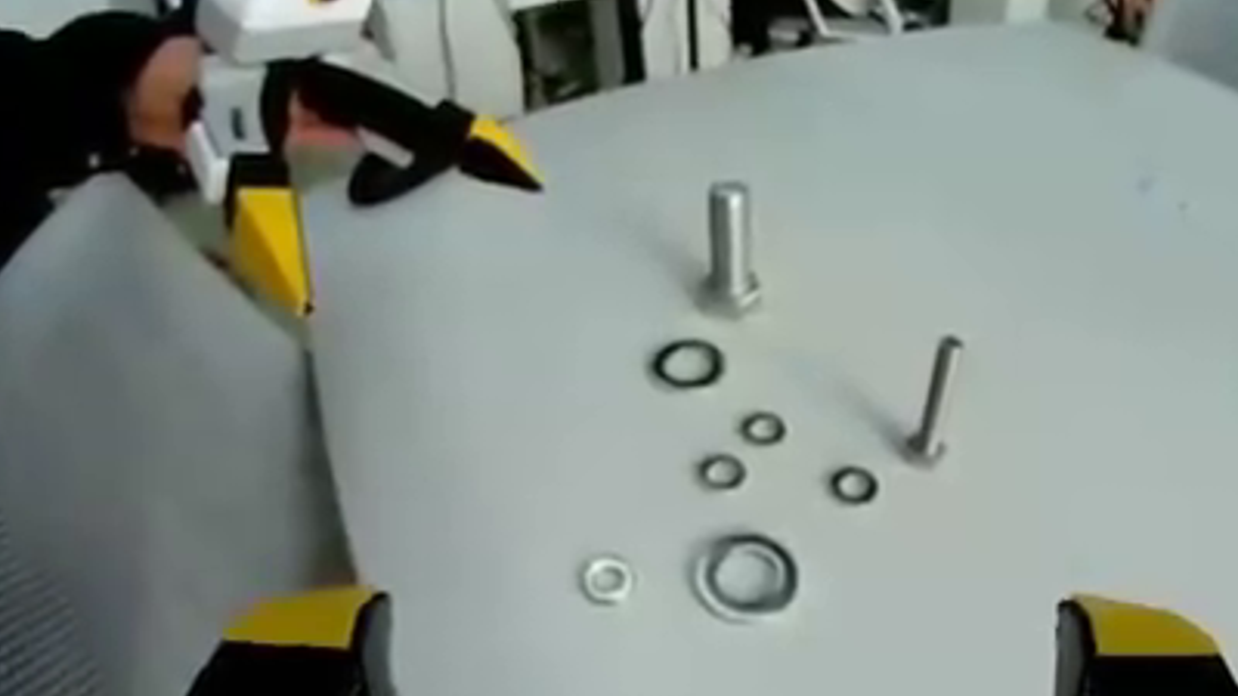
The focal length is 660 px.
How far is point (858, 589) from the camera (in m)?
0.21
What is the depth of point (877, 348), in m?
0.31
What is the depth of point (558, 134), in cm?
55.7
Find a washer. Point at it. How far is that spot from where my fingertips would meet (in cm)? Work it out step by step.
Where the fingertips would meet: at (714, 619), depth: about 12.5 cm
Washer: at (747, 576), depth: about 21.6 cm
Forward = object depth - fingertip depth = 21.6 - 12.5 = 9.1 cm
Right of the fingertips: about 1.4 cm
Down from the fingertips: about 2.8 cm
Distance = sqrt(forward^2 + right^2 + down^2) = sqrt(9.1^2 + 1.4^2 + 2.8^2) = 9.6 cm
